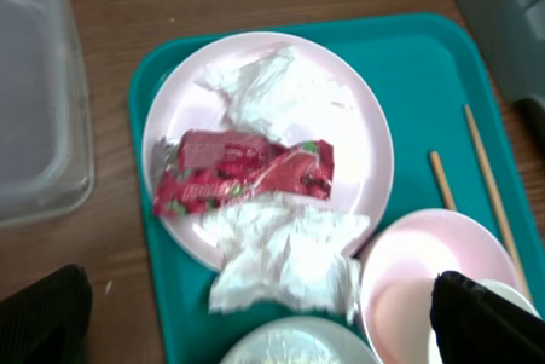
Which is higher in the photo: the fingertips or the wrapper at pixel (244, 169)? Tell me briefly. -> In the photo, the wrapper at pixel (244, 169) appears higher than the fingertips.
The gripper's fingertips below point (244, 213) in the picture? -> Yes.
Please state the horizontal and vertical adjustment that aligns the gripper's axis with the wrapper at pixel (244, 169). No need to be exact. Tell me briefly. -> Move 12 millimetres to the left and 59 millimetres down.
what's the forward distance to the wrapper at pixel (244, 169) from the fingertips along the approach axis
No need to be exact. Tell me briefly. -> Around 162 millimetres forward.
